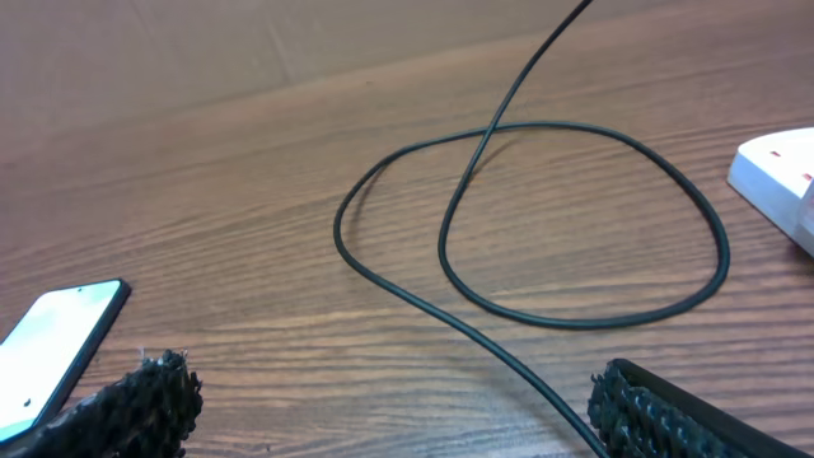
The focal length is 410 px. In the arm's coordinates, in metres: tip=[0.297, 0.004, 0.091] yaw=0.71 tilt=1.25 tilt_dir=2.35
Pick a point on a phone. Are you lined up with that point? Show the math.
Phone: at (52, 342)
Going straight down, the gripper lands: below the picture
Error right in the picture ≈ -0.256 m
Error up in the picture ≈ 0.095 m
Picture right, in the arm's axes = (cos(yaw), sin(yaw)) = (cos(0.71), sin(0.71)) = (0.758, 0.652)
Picture up, in the arm's axes = (-sin(yaw), cos(yaw)) = (-0.652, 0.758)
Move = error right × picture right + error up × picture up = -0.256 × (0.758, 0.652) + 0.095 × (-0.652, 0.758) = (-0.256, -0.095) m
New position = tip + move = (0.297, 0.004) + (-0.256, -0.095) = (0.041, -0.091) m
Length of the move = √((-0.256)² + (-0.095)²) = 0.273 m
Lined up (within 0.02 m)? 0.273 ≥ 0.02, so no
